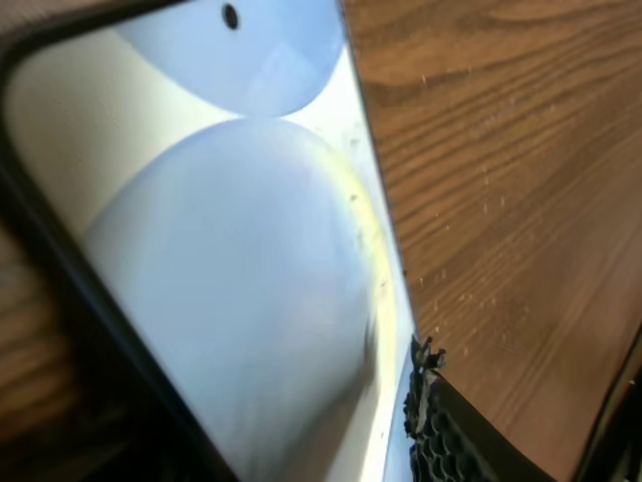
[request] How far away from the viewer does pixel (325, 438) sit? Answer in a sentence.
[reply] It's roughly 11.1 cm from the lens.
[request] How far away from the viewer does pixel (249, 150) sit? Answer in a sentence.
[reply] It's roughly 8.6 cm from the lens.
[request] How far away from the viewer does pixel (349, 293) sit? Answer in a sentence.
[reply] It's roughly 11.2 cm from the lens.
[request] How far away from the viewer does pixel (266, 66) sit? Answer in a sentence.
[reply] It's roughly 8.5 cm from the lens.
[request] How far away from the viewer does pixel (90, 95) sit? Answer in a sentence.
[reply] It's roughly 6.5 cm from the lens.
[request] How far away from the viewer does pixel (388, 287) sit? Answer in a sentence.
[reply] It's roughly 12.6 cm from the lens.
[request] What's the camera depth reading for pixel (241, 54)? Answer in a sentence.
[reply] It's 8.1 cm away.
